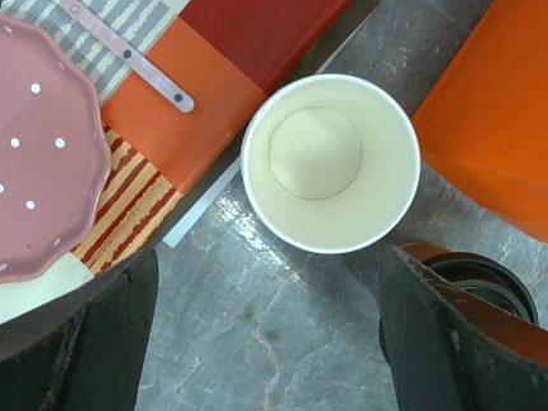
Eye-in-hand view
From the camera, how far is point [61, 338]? Point [61, 338] sits about 8.3 cm away.
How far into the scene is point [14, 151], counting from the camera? I'd estimate 34.9 cm.
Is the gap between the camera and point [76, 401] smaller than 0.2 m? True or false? True.
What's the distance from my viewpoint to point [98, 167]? Looks like 34.7 cm.
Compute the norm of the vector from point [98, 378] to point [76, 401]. Roughly 1.1 cm.
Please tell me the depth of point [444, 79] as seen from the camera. Around 33.8 cm.
